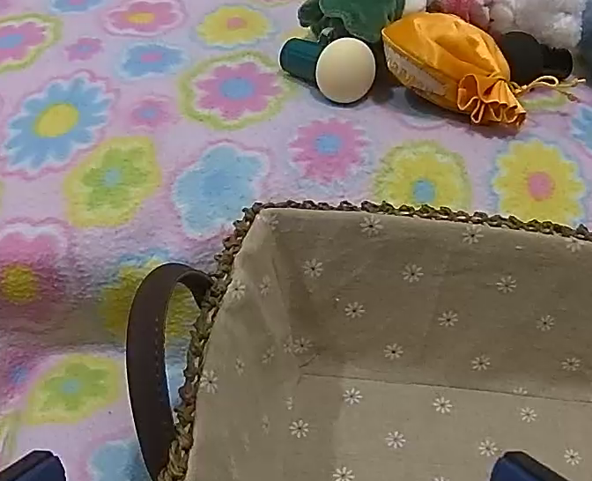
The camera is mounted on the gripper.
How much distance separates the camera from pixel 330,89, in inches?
14.7 inches
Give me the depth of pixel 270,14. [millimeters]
463 millimeters
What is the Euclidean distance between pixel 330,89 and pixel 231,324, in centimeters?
17.6 centimeters
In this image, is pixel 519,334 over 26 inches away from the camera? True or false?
False
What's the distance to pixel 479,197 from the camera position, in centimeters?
32.7 centimeters
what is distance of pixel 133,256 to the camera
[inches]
12.3 inches
